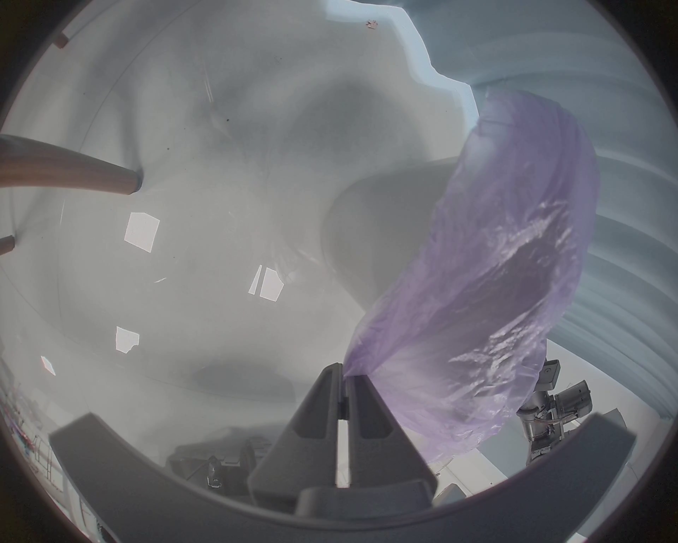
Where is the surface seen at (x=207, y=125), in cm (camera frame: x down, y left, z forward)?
(-17.5, 15.7, 15.0)

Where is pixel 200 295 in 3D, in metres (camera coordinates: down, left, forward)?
(0.031, 0.190, 0.213)

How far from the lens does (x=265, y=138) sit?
185 mm

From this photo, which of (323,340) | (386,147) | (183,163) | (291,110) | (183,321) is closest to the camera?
(183,163)

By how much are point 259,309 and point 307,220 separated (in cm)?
14.7

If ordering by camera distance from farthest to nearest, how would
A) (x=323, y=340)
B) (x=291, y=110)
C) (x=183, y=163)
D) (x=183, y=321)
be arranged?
1. (x=323, y=340)
2. (x=183, y=321)
3. (x=291, y=110)
4. (x=183, y=163)

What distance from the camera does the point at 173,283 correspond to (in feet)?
0.63

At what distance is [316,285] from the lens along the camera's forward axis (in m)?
0.28

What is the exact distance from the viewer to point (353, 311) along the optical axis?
33.4 centimetres

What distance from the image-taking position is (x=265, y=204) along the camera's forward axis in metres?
0.21

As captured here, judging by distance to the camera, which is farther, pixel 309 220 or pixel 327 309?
pixel 327 309

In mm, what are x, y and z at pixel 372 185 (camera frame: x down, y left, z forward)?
(-132, -50, 260)

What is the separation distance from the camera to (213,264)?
0.689 feet

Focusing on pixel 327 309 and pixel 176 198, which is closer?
pixel 176 198

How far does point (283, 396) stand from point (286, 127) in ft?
1.54

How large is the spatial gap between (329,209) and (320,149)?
0.273ft

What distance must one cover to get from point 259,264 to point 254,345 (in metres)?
0.14

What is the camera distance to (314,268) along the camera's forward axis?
27.0cm

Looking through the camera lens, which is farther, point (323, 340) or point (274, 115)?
point (323, 340)

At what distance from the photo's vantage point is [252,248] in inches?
8.86

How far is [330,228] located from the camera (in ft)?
0.85

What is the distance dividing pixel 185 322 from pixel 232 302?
0.08 metres

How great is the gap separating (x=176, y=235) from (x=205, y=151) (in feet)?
0.35
